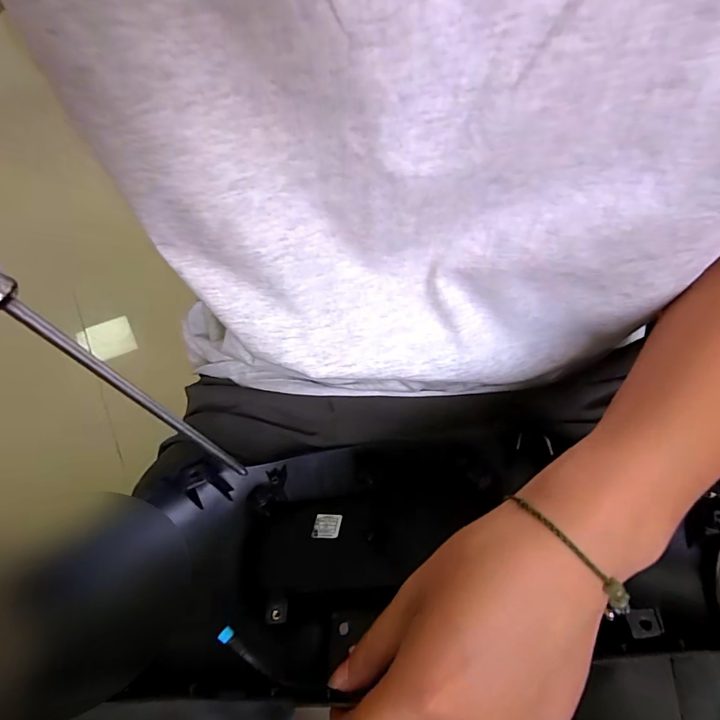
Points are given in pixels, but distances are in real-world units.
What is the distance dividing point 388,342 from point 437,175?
8.9 cm

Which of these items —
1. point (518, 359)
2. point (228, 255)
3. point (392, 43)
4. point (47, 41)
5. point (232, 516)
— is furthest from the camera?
point (232, 516)

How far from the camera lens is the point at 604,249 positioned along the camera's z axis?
20.3 cm

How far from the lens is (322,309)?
253 millimetres

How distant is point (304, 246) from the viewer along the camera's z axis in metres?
0.24

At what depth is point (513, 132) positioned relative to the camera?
174mm

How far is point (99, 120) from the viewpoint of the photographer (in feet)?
0.66

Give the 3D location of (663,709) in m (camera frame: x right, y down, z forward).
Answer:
(0.146, 0.168, 0.194)

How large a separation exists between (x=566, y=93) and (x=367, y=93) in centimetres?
6.9

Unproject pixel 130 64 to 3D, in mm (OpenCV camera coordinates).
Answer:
(-82, -106, 187)

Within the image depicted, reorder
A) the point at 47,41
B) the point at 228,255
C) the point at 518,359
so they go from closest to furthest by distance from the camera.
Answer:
the point at 47,41, the point at 228,255, the point at 518,359

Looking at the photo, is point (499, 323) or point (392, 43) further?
point (499, 323)

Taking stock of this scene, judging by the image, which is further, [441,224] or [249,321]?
[249,321]

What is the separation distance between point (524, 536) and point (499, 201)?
5.64 inches

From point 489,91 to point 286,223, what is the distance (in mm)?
104

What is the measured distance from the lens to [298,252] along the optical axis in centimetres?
23.7

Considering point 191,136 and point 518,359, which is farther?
point 518,359

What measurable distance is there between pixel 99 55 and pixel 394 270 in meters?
0.14

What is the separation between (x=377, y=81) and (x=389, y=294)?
10.2 cm

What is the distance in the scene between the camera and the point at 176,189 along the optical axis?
0.696 ft

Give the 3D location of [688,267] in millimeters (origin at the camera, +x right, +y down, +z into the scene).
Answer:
(153, -42, 208)

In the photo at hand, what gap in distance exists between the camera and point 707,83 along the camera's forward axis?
15.5 cm

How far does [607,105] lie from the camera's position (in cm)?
16.6
